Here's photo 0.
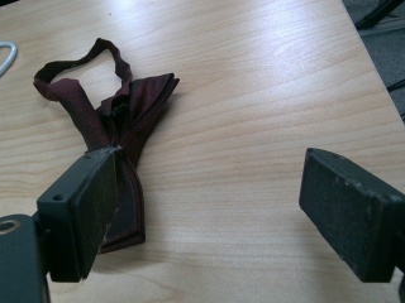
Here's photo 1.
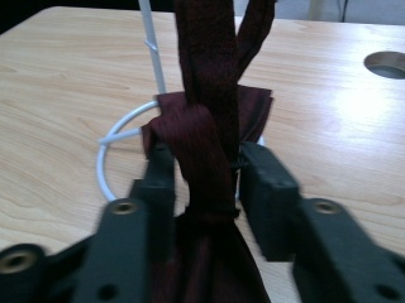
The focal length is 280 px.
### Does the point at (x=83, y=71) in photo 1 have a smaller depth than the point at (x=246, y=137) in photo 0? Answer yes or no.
No.

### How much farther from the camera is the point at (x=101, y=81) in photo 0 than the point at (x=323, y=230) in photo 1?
16.4 cm.

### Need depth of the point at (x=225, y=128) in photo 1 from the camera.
9.3 cm.

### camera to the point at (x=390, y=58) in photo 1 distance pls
27.8 cm.

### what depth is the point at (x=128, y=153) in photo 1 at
23.0 cm.

